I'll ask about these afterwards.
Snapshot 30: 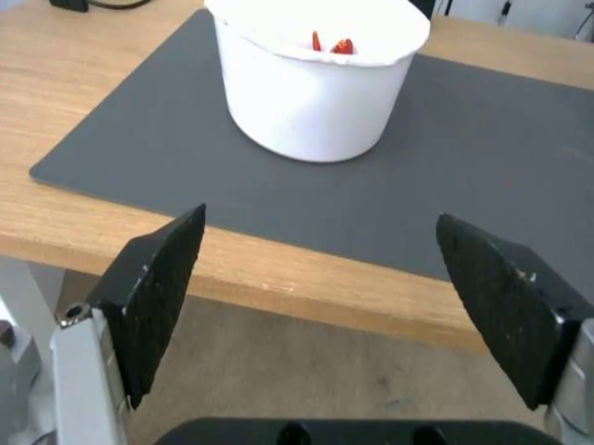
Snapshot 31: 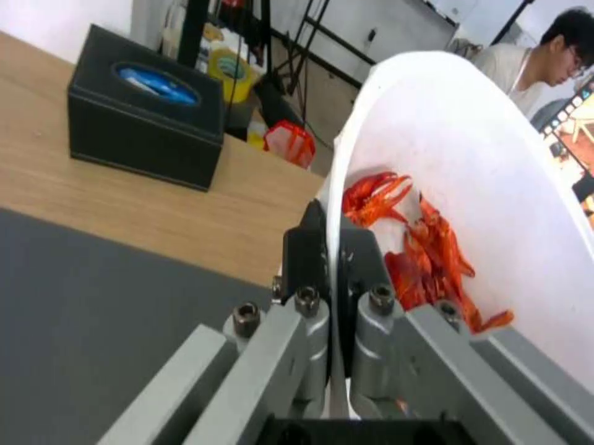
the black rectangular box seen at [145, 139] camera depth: 44.5 centimetres
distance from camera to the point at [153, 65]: 48.3 centimetres
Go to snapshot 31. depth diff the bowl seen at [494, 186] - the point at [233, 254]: -27.4 centimetres
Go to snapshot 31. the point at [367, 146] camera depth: 19.1 centimetres
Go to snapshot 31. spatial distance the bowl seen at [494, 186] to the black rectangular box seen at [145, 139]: 44.0 centimetres
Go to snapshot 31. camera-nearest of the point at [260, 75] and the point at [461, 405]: The point at [461, 405]
